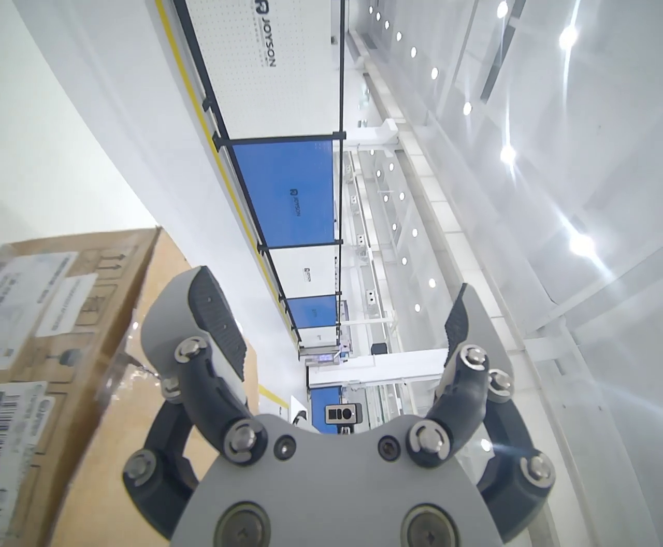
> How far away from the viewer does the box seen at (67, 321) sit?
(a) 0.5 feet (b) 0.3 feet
(a)
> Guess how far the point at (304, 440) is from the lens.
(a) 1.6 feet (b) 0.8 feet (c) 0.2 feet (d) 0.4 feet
(c)
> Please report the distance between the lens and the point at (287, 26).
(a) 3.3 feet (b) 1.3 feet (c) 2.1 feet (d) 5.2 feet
(d)
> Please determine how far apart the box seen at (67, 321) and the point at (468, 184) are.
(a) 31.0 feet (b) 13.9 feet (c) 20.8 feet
(c)
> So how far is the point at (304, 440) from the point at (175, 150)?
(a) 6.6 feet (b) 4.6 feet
(a)
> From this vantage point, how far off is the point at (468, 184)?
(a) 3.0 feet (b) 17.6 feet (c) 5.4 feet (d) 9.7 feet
(b)
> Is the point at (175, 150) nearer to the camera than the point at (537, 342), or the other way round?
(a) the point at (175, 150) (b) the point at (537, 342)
(a)
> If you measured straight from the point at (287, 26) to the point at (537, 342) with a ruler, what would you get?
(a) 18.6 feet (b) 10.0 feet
(a)
